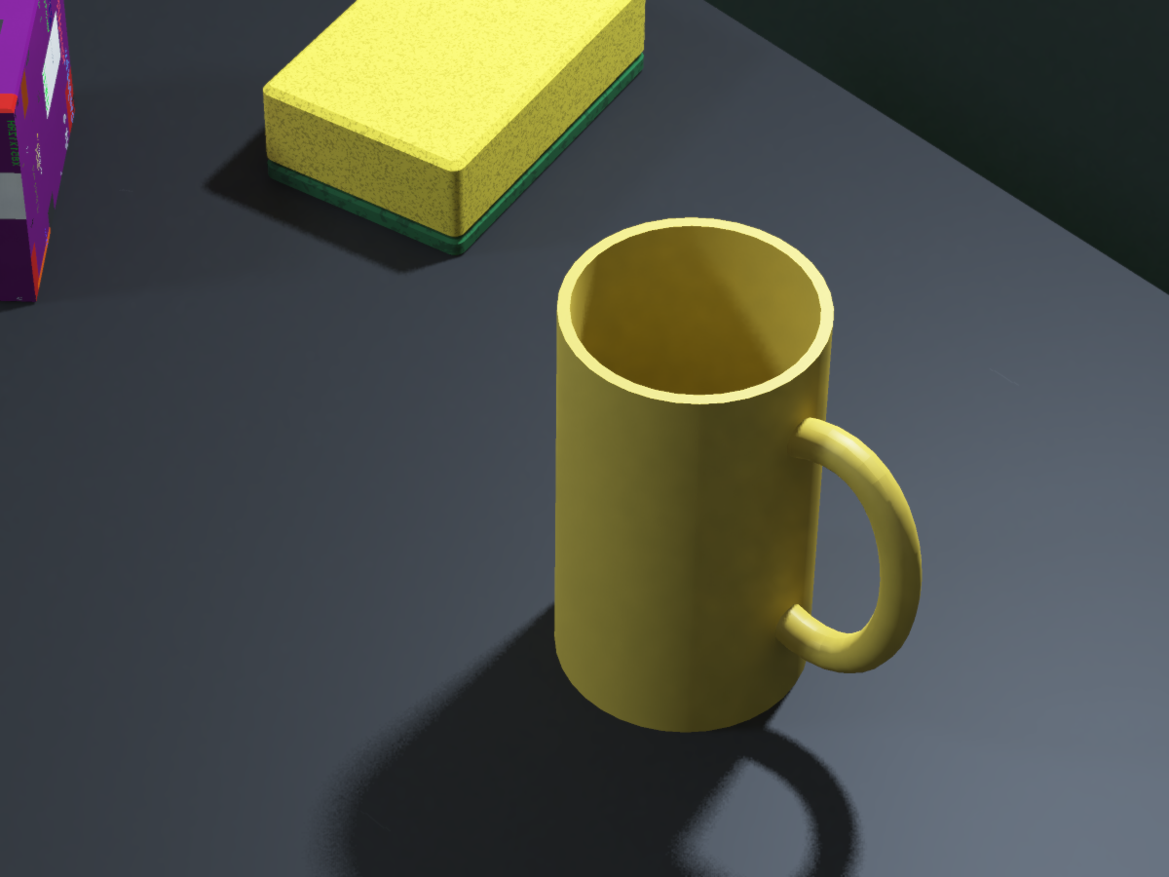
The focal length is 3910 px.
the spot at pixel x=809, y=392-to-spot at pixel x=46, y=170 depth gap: 0.185 meters
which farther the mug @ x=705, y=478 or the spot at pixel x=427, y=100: the spot at pixel x=427, y=100
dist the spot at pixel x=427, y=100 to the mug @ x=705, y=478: 0.227 meters
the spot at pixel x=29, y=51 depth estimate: 1.071 meters
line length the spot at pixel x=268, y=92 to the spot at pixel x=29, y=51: 0.075 meters
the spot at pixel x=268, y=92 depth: 1.113 meters
